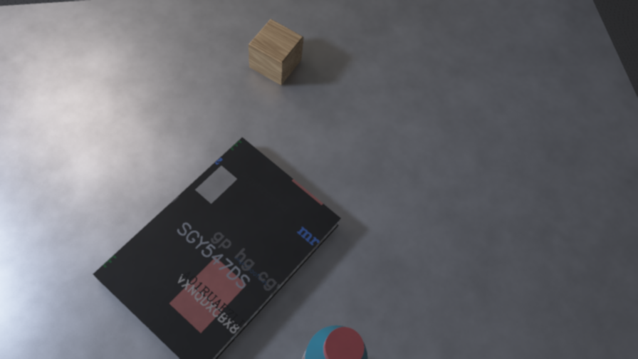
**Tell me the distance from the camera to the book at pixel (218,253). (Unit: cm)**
61.5 centimetres

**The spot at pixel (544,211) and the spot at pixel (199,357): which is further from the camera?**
the spot at pixel (544,211)

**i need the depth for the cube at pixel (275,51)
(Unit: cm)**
70.0 centimetres

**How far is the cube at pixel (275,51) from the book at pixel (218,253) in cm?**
25.2 centimetres

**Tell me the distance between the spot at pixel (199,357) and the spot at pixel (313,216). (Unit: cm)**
18.8 centimetres

